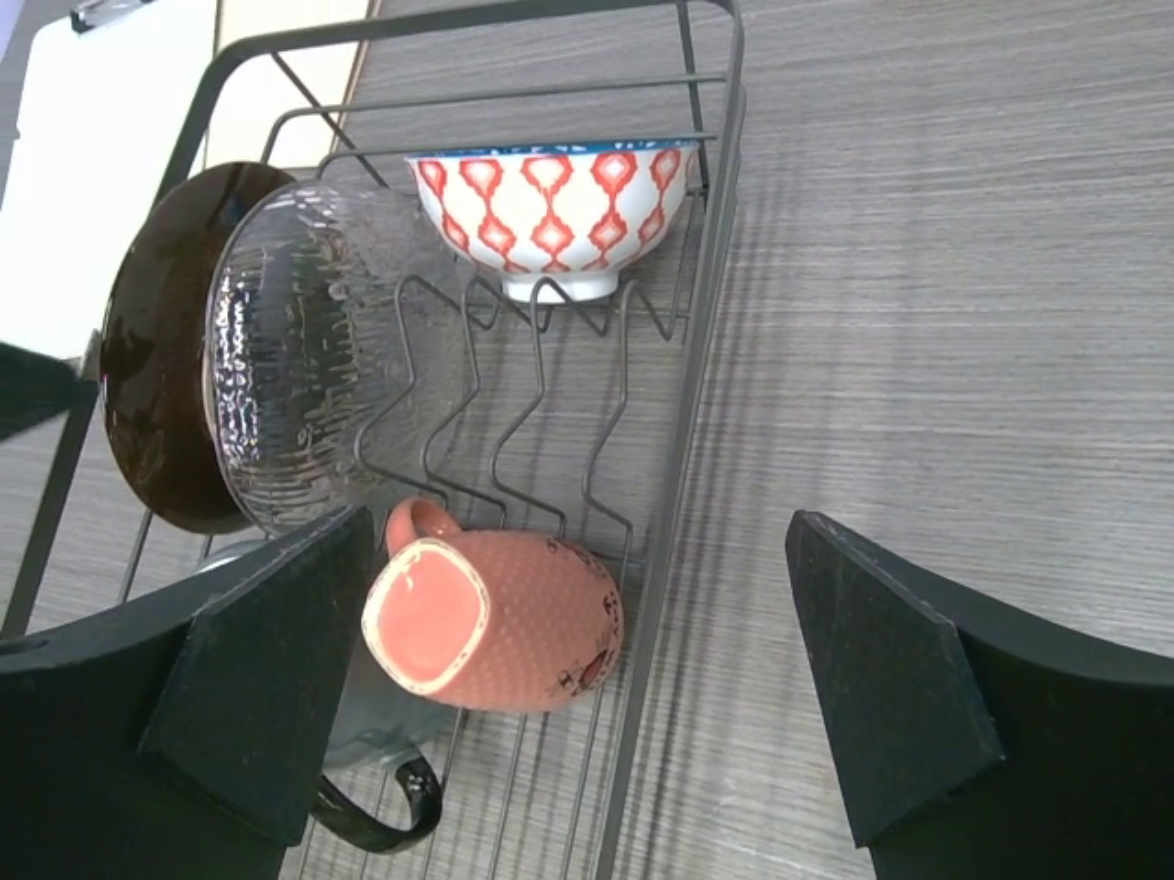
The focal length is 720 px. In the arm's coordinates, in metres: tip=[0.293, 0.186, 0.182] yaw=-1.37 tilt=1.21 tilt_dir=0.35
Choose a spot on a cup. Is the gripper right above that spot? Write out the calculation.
Cup: at (507, 624)
Going straight down, the gripper lands at: (732, 597)
Offset right in the picture ≈ -0.049 m
Offset up in the picture ≈ -0.016 m
Picture right, in the arm's axes = (cos(yaw), sin(yaw)) = (cos(-1.37), sin(-1.37)) = (0.199, -0.980)
Picture up, in the arm's axes = (-sin(yaw), cos(yaw)) = (0.980, 0.199)
Move = offset right · picture right + offset up · picture up = -0.049 · (0.199, -0.980) + (-0.016) · (0.980, 0.199) = (-0.025, 0.045) m
Goal = tip + move = (0.293, 0.186) + (-0.025, 0.045) = (0.268, 0.231) m
Distance to move = √((-0.025)² + 0.045²) = 0.051 m
Lined up (within 0.02 m)? 0.051 ≥ 0.02, so no
